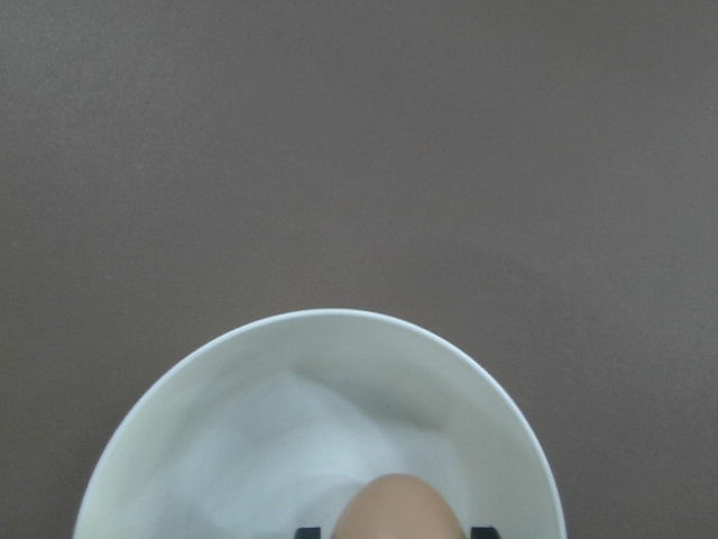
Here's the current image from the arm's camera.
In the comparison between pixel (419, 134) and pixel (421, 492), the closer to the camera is pixel (421, 492).
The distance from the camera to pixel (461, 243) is 196 mm.
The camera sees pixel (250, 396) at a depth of 164 mm.
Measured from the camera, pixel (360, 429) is 170 mm away.
